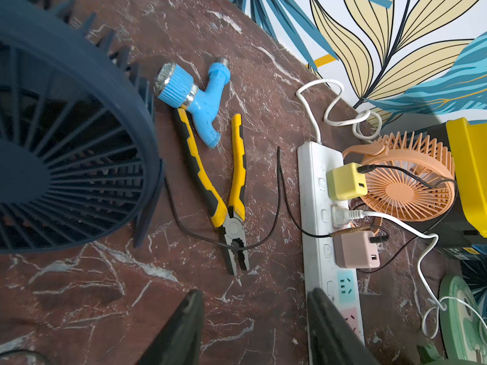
Q1. In this wrist-cam shot, is the navy fan at (21, 144) on the left or the right side of the fingers?
1: right
2: left
A1. 2

Q2. In this wrist-cam shot, is the white plug at (340, 215) on the left or the right side of the fingers?
1: left
2: right
A2. 2

Q3. In this wrist-cam shot, is the teal socket at (346, 282) on the left or the right side of the fingers?
1: left
2: right
A3. 2

Q4. In this wrist-cam shot, is the yellow adapter at (346, 181) on the left or the right side of the fingers?
1: left
2: right
A4. 2

Q5. In this wrist-cam shot, is the pink adapter at (356, 250) on the left or the right side of the fingers?
1: right
2: left
A5. 1

Q6. How far vertically does the navy fan at (21, 144) sit from the gripper's forward line, in the gripper's own frame?
1: up by 2 in
2: down by 2 in
A6. 1

